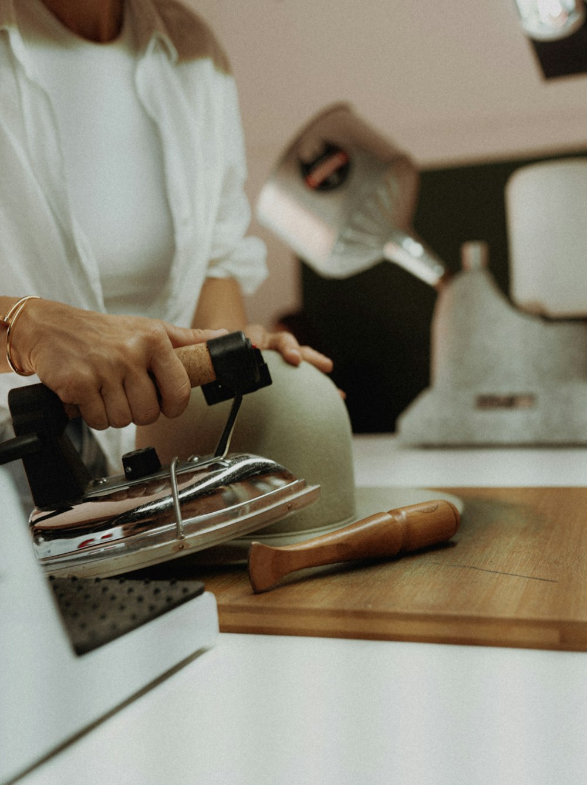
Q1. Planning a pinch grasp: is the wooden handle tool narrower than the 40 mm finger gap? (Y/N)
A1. Y

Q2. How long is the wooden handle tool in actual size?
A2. 190 mm or so.

